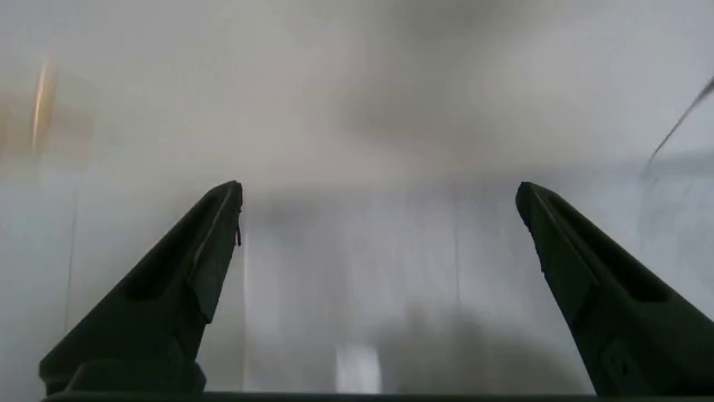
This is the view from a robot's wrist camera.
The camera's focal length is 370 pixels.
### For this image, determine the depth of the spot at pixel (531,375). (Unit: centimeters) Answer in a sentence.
The estimated depth of the spot at pixel (531,375) from the camera is 58.8 cm.

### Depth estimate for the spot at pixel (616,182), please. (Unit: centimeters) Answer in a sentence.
Measured from the camera, the spot at pixel (616,182) is 56.3 cm away.

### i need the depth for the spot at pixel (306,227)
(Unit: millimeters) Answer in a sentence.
The camera is separated from the spot at pixel (306,227) by 880 mm.

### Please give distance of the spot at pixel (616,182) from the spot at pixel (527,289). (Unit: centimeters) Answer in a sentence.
As the crow flies, the spot at pixel (616,182) to the spot at pixel (527,289) is 21.7 cm.

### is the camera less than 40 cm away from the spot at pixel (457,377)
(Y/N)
N

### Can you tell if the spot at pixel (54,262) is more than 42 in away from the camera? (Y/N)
N

